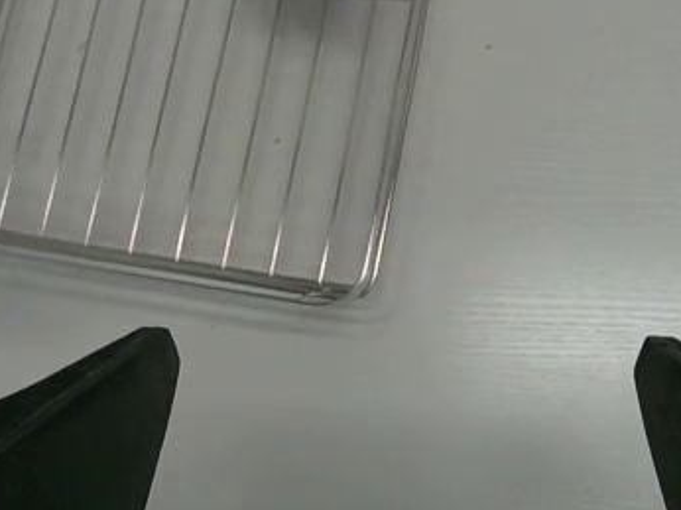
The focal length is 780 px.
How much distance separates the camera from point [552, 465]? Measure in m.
about 0.424 metres
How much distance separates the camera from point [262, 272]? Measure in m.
about 0.471 metres
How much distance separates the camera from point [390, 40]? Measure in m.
about 0.484 metres
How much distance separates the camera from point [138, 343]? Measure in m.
about 0.139 metres
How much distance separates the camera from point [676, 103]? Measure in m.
about 0.442 metres
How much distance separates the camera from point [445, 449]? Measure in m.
about 0.438 metres
